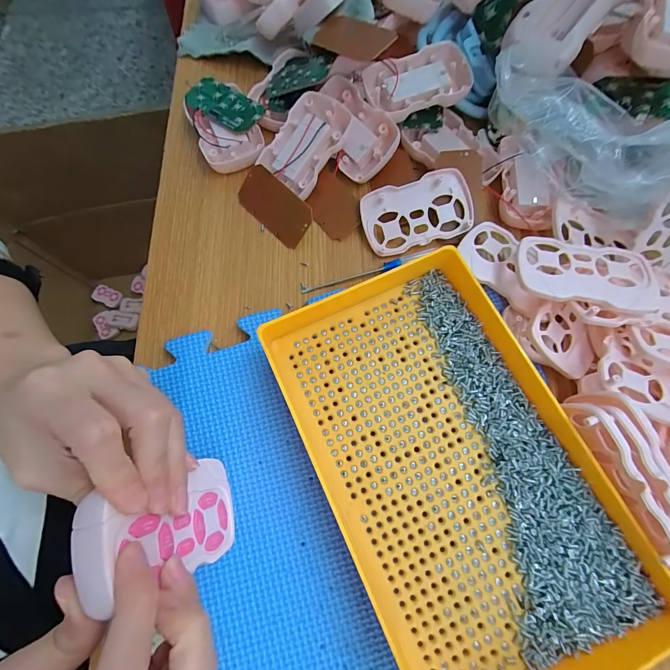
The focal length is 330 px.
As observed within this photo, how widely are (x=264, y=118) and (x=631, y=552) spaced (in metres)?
0.408

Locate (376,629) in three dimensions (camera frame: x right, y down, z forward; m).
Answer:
(0.025, 0.174, 0.196)

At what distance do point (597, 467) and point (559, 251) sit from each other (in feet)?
0.481

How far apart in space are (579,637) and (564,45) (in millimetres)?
381

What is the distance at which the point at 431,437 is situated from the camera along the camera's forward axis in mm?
217

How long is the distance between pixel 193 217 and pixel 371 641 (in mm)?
333

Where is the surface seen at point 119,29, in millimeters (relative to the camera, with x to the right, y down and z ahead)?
(-903, -1275, 1385)

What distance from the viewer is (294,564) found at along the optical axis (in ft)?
0.676

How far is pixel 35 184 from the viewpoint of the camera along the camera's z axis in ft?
2.337

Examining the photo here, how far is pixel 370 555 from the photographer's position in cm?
19.8

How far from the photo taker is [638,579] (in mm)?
183

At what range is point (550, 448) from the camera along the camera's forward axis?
0.674 ft

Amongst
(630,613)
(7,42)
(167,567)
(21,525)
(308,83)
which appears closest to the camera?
(167,567)

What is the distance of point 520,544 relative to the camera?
19.7 cm

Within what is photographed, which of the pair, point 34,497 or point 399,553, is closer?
point 399,553

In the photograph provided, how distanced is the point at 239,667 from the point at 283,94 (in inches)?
16.62

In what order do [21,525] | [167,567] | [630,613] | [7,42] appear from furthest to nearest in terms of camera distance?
[7,42] → [21,525] → [630,613] → [167,567]

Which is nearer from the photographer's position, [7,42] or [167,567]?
[167,567]

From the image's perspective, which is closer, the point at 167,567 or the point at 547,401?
the point at 167,567

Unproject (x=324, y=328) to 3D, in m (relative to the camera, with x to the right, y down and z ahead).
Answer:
(-0.008, -0.005, 0.240)

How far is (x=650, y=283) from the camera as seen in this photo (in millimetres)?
223

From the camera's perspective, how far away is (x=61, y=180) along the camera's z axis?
714 millimetres

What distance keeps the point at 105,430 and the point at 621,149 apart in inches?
13.31
